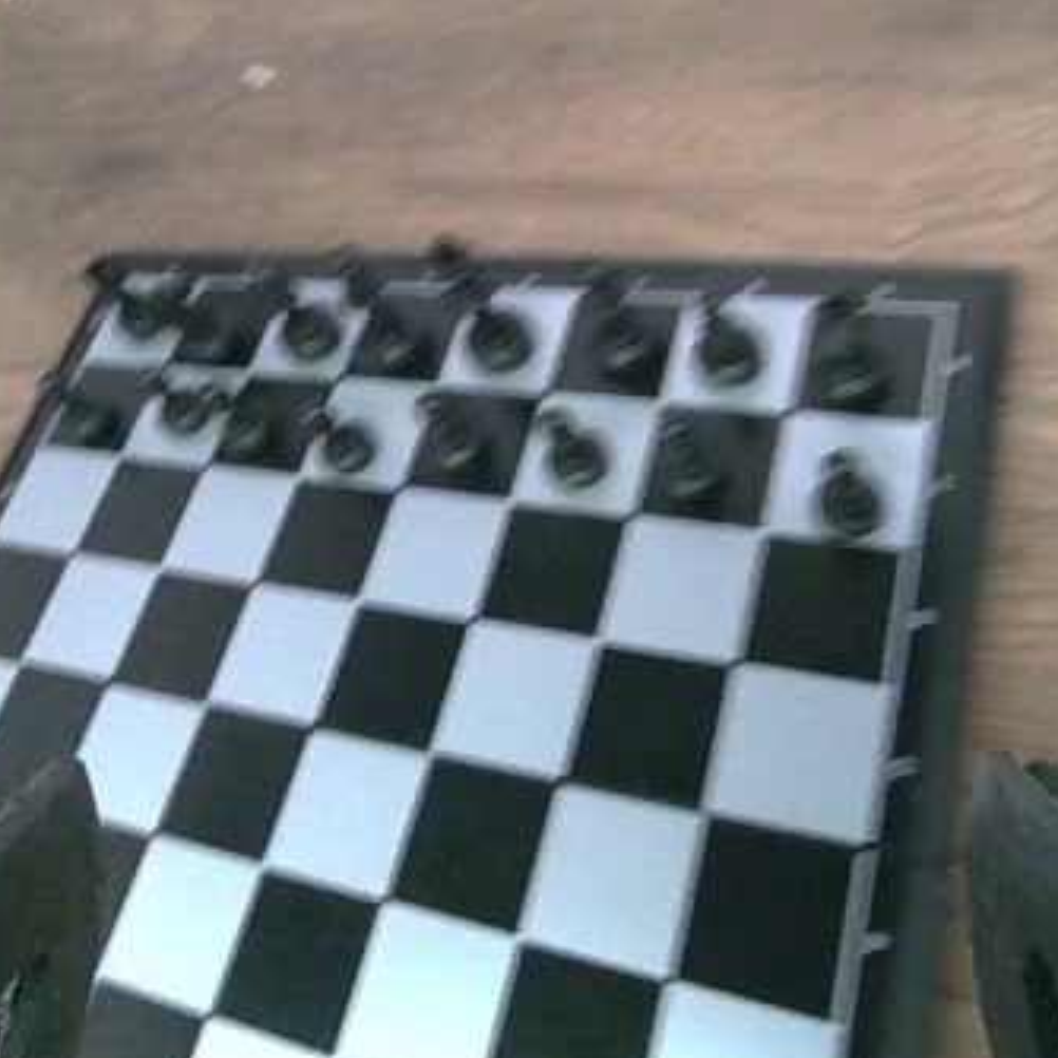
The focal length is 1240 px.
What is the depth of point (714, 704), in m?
0.263
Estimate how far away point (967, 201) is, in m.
0.332
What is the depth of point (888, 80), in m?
0.364
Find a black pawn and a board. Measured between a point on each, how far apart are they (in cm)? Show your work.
Black pawn: at (574, 457), depth ≈ 30.1 cm
Board: at (486, 619), depth ≈ 29.2 cm
Difference in the image plane ≈ 4.3 cm
Depth difference = 30.1 − 29.2 = 0.9 cm
Distance = √(difference in the image plane² + depth difference²) = √(4.3² + 0.9²) = 4.4 cm
